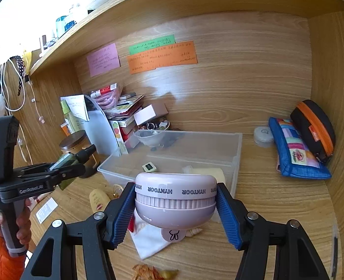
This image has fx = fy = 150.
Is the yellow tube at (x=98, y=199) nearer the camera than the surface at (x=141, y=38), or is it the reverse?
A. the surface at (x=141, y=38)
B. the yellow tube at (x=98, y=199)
B
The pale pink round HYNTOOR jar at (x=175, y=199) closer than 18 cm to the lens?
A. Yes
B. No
A
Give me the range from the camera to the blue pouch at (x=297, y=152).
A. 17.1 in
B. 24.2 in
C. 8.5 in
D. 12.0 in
C
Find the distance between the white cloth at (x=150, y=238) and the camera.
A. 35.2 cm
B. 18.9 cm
B
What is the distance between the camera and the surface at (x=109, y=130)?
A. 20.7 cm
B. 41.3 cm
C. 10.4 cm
B
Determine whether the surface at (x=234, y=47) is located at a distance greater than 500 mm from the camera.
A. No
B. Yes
A
